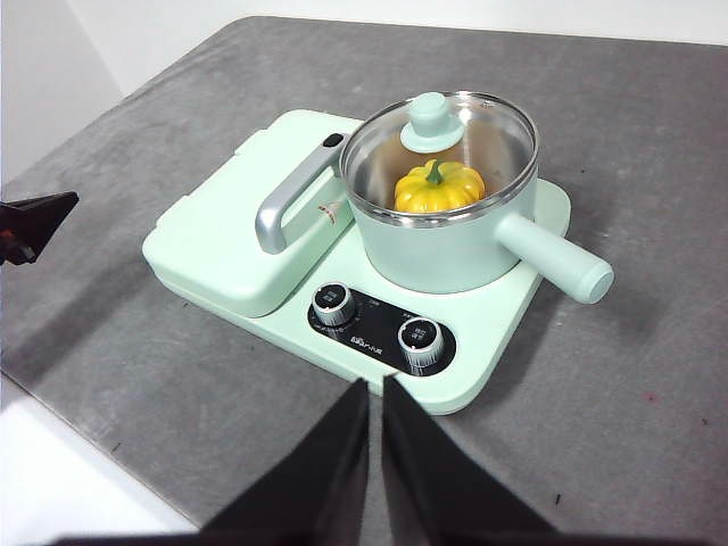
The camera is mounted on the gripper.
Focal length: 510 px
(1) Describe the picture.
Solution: A mint-green toy-like cooking appliance with two knobs, a closed griddle-style cover and a lidded pot holding a small yellow pumpkin sits on a dark gray surface, with black gripper fingers at the bottom edge.
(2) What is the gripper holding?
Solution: Nothing.
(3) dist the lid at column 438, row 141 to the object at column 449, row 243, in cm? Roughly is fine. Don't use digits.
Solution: eight centimetres
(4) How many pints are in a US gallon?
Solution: 8 pints.
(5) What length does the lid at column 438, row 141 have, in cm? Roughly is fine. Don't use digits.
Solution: fifteen centimetres
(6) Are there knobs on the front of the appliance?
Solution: Yes, there are.
